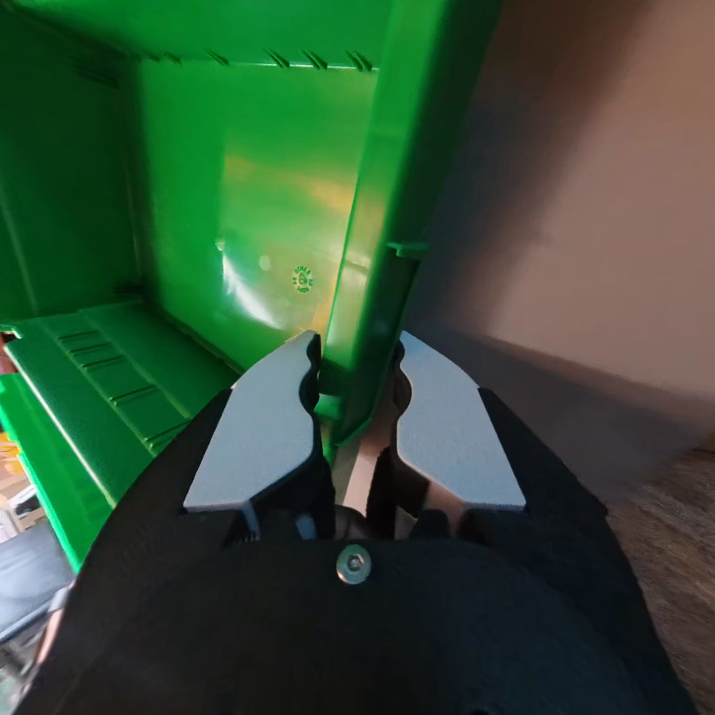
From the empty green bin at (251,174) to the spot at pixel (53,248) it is 191mm.
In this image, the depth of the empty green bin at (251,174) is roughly 167mm.
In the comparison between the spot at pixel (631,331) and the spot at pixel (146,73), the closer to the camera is the spot at pixel (631,331).
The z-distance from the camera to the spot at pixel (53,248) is 234mm.
